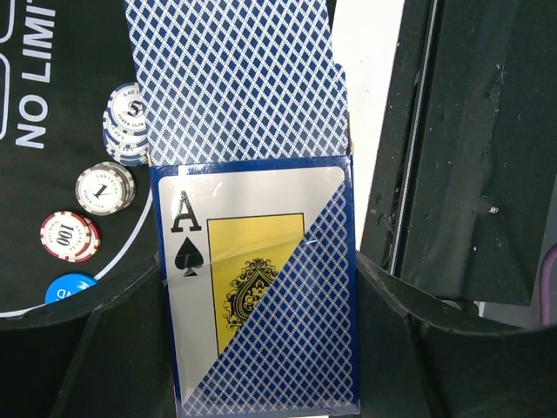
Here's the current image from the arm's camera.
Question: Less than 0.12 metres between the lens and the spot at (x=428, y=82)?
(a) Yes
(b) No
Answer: b

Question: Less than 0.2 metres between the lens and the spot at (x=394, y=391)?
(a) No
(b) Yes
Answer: b

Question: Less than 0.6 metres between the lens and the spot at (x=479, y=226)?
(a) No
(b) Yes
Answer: b

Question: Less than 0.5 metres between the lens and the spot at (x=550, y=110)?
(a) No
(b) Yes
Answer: b

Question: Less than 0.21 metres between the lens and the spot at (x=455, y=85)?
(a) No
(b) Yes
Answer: a

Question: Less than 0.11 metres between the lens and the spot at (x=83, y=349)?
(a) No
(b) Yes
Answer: b

